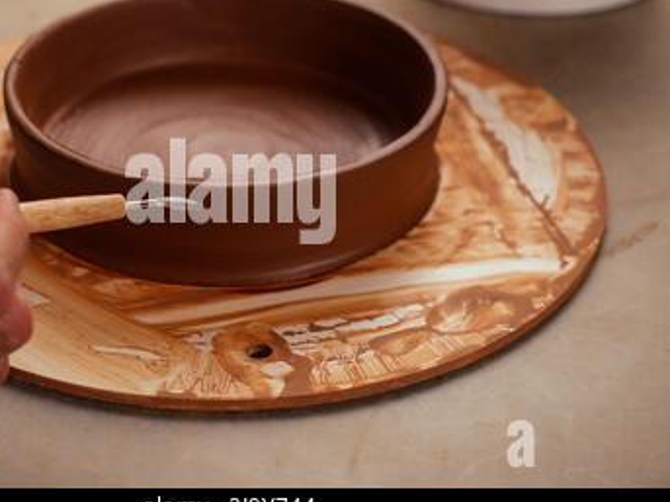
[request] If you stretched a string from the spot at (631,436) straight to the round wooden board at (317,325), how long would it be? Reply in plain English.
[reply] Straight-line distance, the spot at (631,436) to the round wooden board at (317,325): 119 millimeters.
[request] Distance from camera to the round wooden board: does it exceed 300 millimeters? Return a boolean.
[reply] True
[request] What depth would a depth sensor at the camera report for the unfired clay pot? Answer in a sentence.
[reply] From the viewpoint of this photo, the unfired clay pot is 740 millimeters away.
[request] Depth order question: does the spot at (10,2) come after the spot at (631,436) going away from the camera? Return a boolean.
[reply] True
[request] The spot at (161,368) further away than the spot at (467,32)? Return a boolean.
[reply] False
